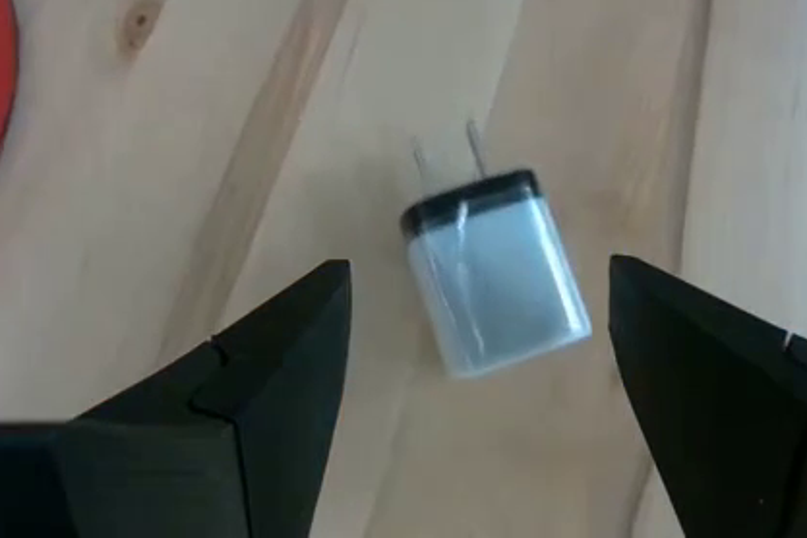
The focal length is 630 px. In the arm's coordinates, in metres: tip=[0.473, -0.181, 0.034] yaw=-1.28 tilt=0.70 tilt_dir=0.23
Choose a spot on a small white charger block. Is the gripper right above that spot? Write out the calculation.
Small white charger block: at (492, 291)
Spot straight below the gripper: (486, 303)
Gap right in the picture ≈ 0.002 m
Gap up in the picture ≈ 0.002 m
Picture right, in the arm's axes = (cos(yaw), sin(yaw)) = (cos(-1.28), sin(-1.28)) = (0.287, -0.958)
Picture up, in the arm's axes = (-sin(yaw), cos(yaw)) = (0.958, 0.287)
Move = gap right × picture right + gap up × picture up = 0.002 × (0.287, -0.958) + 0.002 × (0.958, 0.287) = (0.002, -0.001) m
New position = tip + move = (0.473, -0.181) + (0.002, -0.001) = (0.475, -0.182) m
Distance to move = √(0.002² + (-0.001)²) = 0.002 m
Lined up (within 0.02 m)? 0.002 < 0.02, so yes
